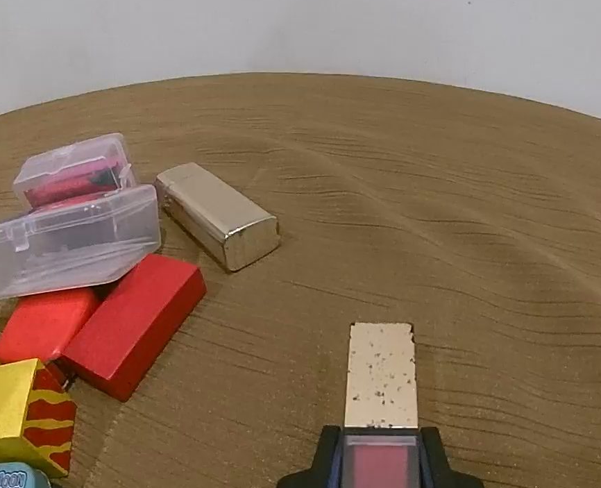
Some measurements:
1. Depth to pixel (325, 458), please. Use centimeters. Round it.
The distance between the lens and pixel (325, 458) is 9 cm.
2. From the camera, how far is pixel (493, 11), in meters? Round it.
The distance from the camera to pixel (493, 11) is 0.33 m.
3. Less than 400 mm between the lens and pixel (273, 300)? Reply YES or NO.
YES.
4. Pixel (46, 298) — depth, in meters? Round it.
The camera sees pixel (46, 298) at a depth of 0.17 m.
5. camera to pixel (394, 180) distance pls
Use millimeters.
Pixel (394, 180) is at a depth of 255 mm.
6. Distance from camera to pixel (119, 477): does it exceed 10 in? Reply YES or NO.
NO.
